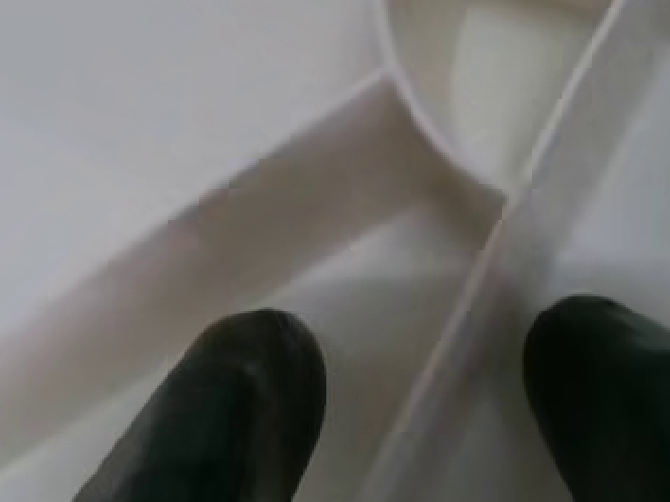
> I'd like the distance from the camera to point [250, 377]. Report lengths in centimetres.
About 7.7 cm.
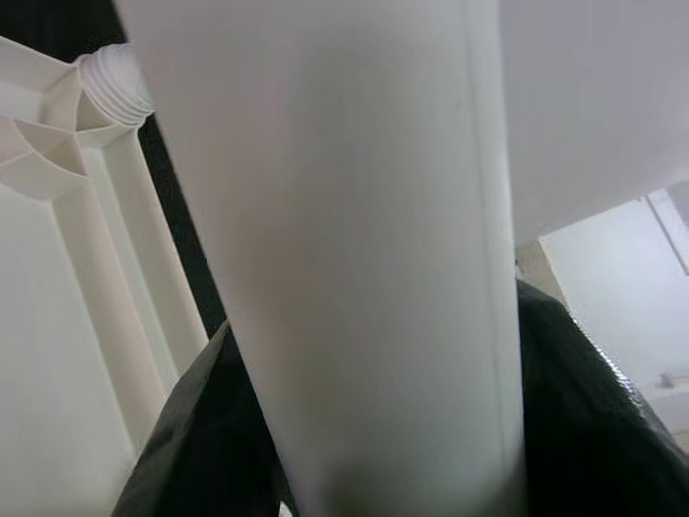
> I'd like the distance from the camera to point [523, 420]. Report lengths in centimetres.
About 6.0 cm.
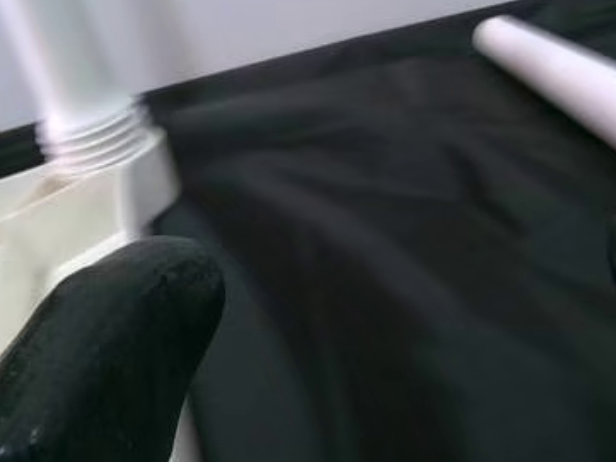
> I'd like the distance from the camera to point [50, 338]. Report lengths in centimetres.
About 7.3 cm.
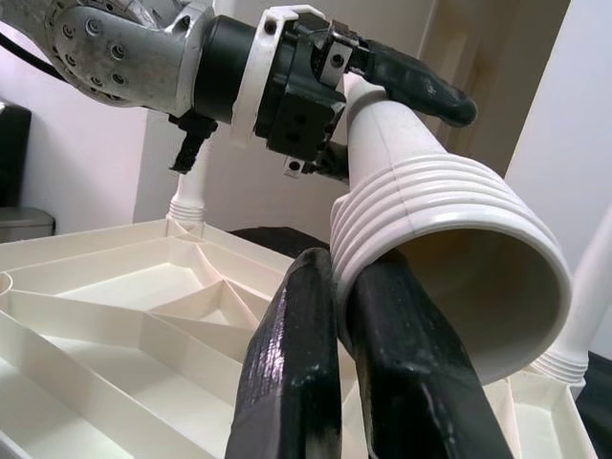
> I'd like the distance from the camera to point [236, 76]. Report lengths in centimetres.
About 18.4 cm.
